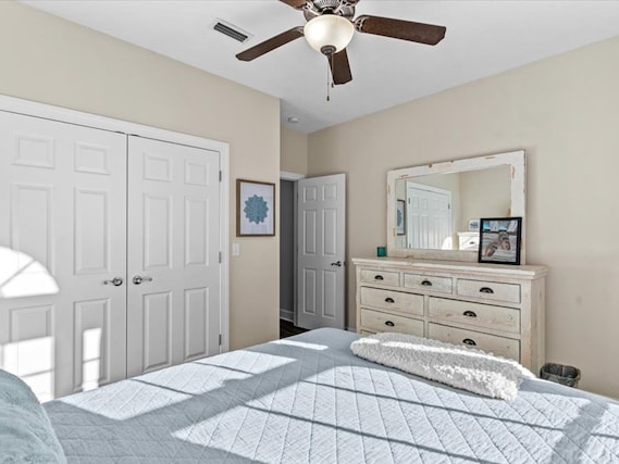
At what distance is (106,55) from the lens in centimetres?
255

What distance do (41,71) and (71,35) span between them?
13.0 inches

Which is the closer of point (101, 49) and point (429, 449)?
point (429, 449)

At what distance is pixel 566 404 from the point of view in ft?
4.00

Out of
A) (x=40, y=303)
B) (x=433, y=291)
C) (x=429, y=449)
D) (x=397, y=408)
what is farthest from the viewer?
(x=433, y=291)

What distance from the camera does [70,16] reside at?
2.34 meters

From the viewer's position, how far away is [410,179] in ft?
12.5

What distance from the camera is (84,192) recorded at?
96.6 inches

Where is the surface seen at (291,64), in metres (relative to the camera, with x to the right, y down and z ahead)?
(-0.15, -1.38, 2.97)

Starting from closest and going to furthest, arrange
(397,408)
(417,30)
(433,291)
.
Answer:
(397,408) → (417,30) → (433,291)

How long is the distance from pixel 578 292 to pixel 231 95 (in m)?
3.30

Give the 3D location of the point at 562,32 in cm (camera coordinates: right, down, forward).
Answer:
(176, -139, 252)

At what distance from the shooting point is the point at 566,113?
2.82 m

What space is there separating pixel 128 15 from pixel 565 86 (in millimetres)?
3212

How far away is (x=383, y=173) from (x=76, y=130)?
291cm

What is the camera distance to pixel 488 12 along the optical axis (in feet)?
7.47

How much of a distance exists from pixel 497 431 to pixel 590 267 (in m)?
2.27

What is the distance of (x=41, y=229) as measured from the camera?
228 centimetres

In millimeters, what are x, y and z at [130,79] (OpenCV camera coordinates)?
(-1343, -1139, 2677)

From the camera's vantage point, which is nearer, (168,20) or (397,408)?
(397,408)

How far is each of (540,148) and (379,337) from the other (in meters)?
2.22

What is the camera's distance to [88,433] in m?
1.05

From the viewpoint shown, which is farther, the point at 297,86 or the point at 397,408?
the point at 297,86
